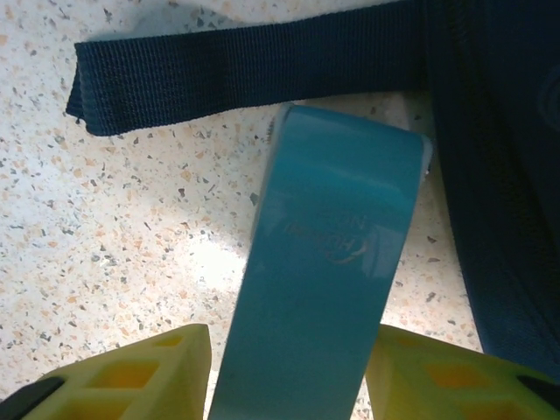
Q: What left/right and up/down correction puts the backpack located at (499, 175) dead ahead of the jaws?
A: You point straight at the backpack after moving 63 mm to the right and 38 mm up.
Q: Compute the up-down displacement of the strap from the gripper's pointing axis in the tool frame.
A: According to the wrist camera, the strap sits relative to the claw's center line at 66 mm up.
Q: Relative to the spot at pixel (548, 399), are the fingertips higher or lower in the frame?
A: In the frame, the fingertips appear higher than the spot at pixel (548, 399).
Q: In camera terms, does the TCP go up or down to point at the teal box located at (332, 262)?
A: To be aimed dead at the teal box, I should move in my camera view up.
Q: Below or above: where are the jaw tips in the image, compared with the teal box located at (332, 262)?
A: In the image, the jaw tips are below the teal box located at (332, 262).
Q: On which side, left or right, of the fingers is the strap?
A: The strap is positioned to the gripper's left.
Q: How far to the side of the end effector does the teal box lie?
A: Compared with the fingertips, the teal box sits off to the side by 10 mm to the right.
